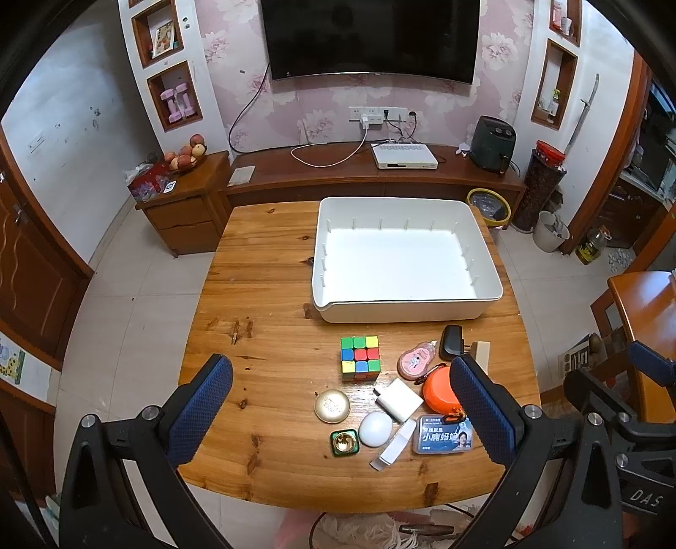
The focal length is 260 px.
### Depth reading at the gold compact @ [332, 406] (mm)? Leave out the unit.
346

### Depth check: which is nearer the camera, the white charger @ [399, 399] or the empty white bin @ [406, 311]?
white charger

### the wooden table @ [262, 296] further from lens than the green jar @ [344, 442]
Yes

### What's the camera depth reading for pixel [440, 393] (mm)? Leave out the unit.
321

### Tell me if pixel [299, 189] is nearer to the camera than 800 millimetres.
No

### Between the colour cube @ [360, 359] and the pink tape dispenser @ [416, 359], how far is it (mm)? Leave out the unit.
97

